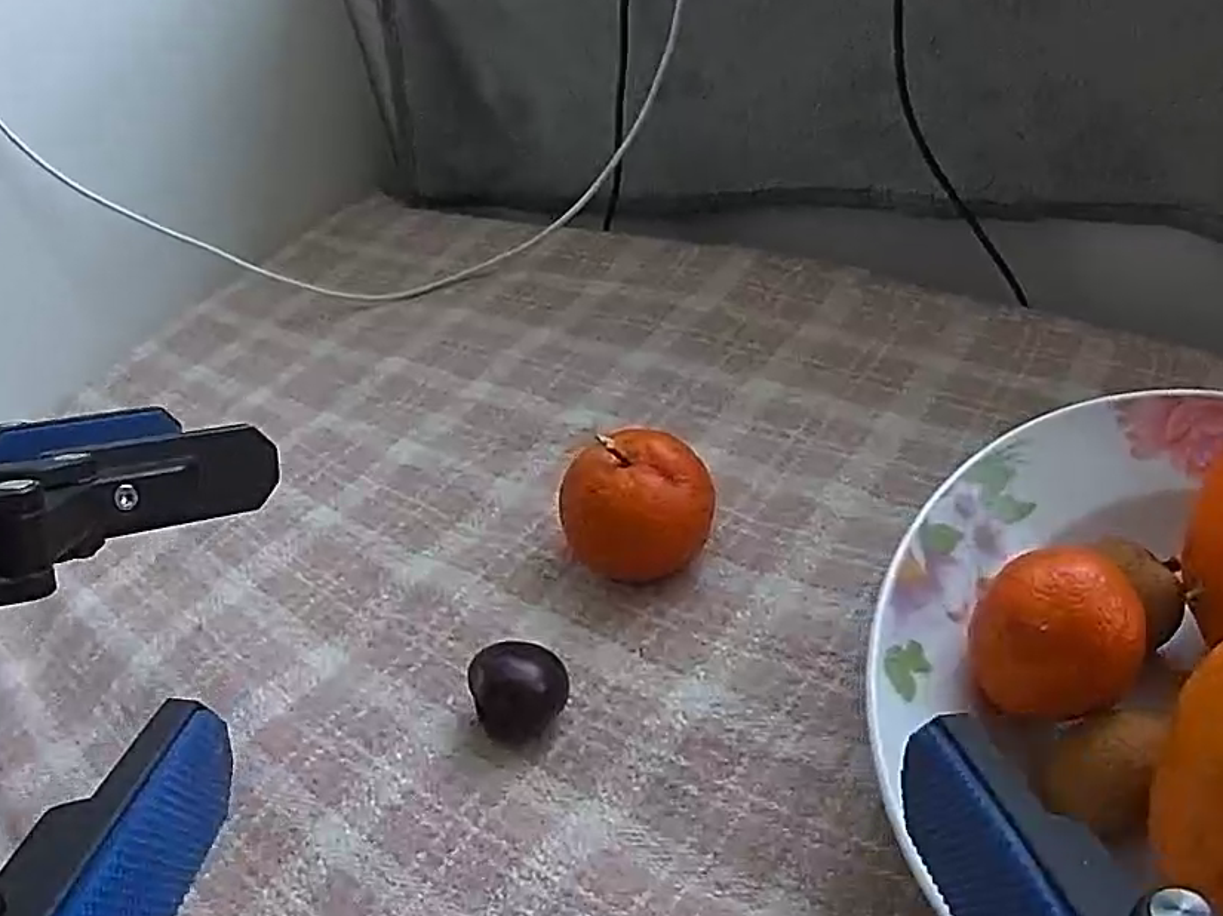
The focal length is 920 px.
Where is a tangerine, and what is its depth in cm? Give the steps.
Location: (639, 506)
Edge pixels: (622, 427), (653, 581)
Apparent size = sqrt((653 - 622)**2 + (581 - 427)**2) = 157 px
Actual size ~ 4.1 cm
Depth = focal length * actual size / apparent size = 920 * 4.1 / 157 = 24.0 cm
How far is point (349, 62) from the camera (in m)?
0.495
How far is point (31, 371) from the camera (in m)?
0.397
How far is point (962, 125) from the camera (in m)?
0.310
